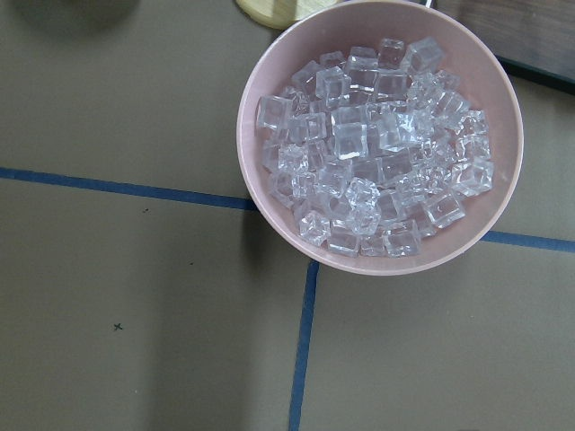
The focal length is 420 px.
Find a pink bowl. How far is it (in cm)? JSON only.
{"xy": [344, 26], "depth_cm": 32.0}
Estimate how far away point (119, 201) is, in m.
0.383
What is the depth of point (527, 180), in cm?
38.5
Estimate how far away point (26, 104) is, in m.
0.394
